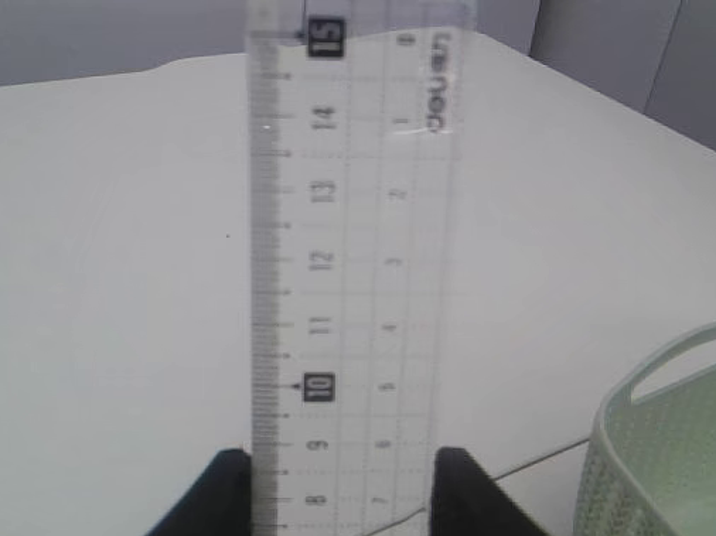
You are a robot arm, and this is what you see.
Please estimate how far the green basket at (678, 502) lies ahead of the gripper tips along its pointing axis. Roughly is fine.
Around 7 in.

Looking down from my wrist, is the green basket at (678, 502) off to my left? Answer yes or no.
No.

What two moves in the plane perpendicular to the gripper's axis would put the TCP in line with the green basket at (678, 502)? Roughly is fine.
Right 6 in, down 5 in.

